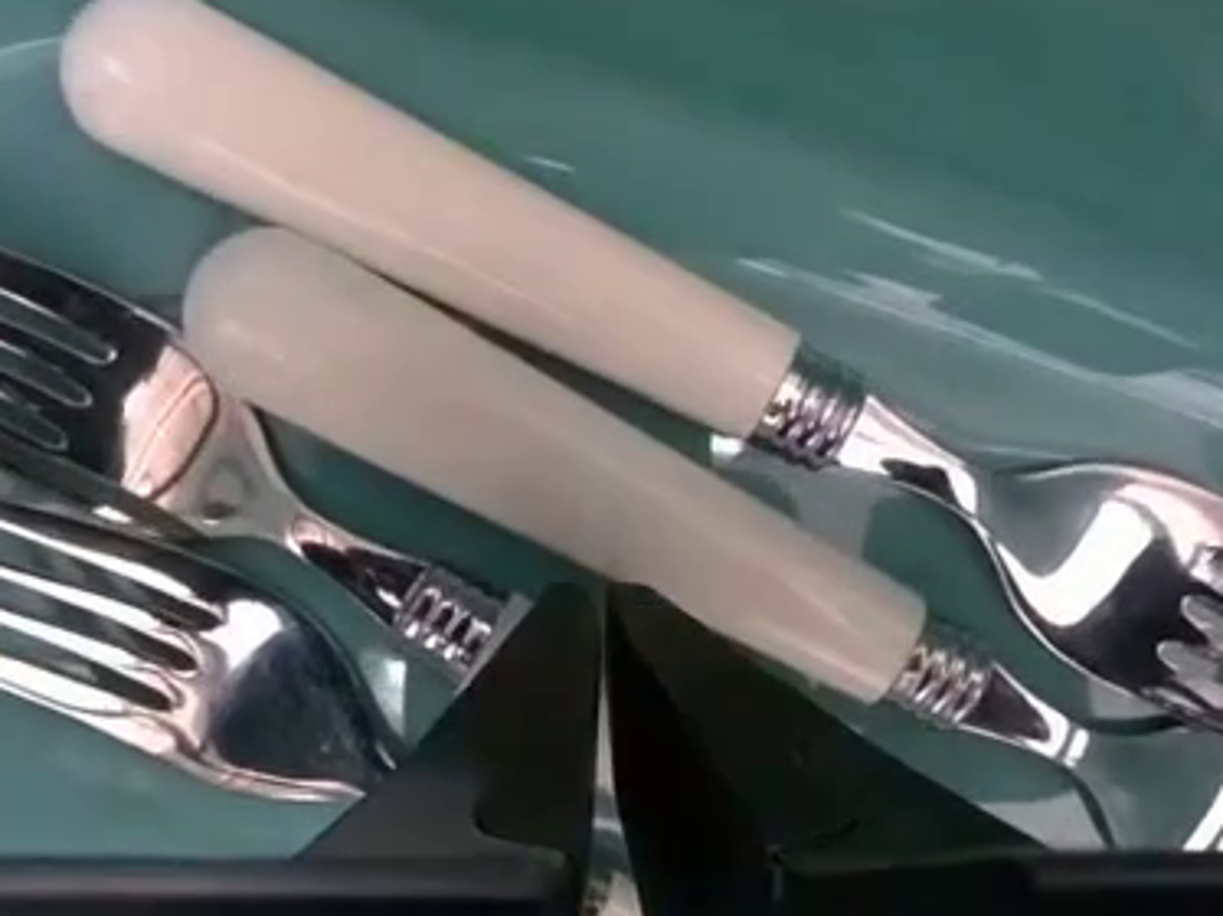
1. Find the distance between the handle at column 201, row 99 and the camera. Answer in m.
It's roughly 0.120 m from the lens.
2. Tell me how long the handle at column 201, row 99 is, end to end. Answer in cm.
Looks like 9.1 cm.
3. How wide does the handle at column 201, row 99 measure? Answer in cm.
I'd estimate 1.7 cm.
